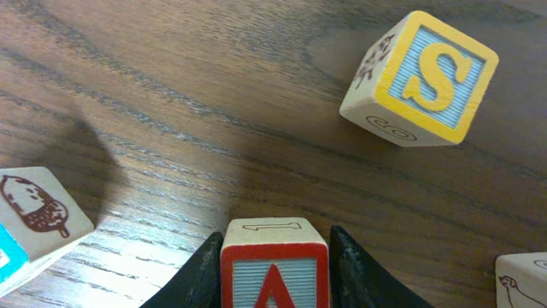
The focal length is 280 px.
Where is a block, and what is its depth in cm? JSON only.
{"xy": [413, 98], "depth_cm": 7.8}
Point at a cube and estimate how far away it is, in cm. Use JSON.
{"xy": [44, 222], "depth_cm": 8.1}
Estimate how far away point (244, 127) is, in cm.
10.5
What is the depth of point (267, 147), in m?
0.10
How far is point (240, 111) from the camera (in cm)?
10.4
